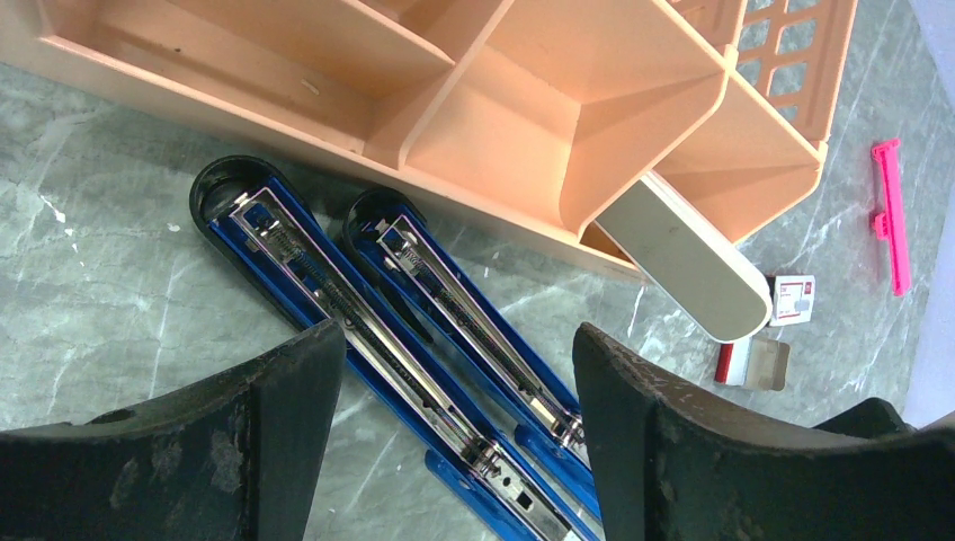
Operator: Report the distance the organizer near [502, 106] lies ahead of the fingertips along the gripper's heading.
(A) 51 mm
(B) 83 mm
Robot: B
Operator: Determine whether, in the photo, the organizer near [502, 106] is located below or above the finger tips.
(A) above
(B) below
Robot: A
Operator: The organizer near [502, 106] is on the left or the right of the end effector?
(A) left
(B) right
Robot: B
